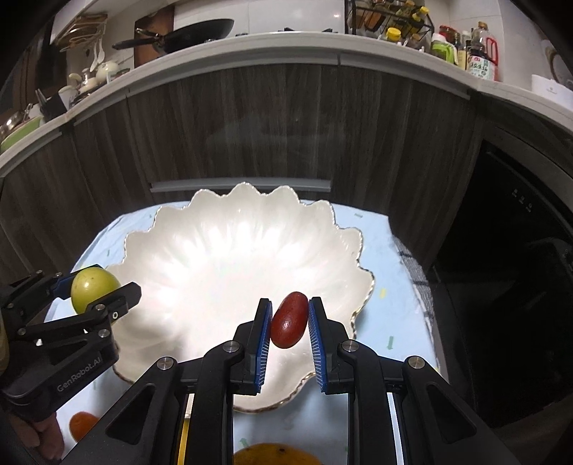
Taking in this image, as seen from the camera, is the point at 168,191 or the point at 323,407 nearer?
the point at 323,407

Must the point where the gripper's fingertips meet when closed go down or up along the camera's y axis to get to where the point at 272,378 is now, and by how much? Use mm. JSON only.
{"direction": "down", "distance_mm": 75}

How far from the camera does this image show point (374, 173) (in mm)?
529

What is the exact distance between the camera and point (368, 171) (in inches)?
20.82

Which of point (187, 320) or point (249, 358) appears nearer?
point (249, 358)

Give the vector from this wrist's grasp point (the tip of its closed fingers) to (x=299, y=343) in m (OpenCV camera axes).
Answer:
(0.008, 0.054, 0.062)

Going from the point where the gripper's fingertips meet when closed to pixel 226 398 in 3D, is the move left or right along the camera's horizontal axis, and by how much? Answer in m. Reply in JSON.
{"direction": "left", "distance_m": 0.018}

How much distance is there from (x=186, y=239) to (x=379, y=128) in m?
0.481

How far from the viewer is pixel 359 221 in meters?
0.328

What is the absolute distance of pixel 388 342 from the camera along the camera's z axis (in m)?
0.193

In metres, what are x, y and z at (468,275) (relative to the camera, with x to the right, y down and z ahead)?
(0.498, 0.080, 0.461)

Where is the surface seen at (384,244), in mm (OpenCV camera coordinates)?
(134, -4, 291)

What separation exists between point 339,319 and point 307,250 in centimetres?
10.9

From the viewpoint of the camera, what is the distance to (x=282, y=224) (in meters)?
0.290

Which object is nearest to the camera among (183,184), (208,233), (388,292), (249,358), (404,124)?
(249,358)

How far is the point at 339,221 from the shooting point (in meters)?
0.333

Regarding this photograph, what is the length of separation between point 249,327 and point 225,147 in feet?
1.801

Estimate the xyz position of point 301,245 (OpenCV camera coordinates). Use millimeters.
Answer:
(15, -2, 274)

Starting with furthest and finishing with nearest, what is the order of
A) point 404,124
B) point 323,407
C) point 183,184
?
point 183,184, point 404,124, point 323,407

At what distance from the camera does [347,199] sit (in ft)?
1.955

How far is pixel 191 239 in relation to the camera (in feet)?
0.948

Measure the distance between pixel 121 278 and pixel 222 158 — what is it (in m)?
0.443

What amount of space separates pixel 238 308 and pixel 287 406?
0.117m

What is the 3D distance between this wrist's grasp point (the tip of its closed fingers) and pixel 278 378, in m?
0.078

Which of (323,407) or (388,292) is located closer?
(323,407)

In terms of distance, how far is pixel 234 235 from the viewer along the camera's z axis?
0.303 metres

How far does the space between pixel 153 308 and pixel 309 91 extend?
0.508 m
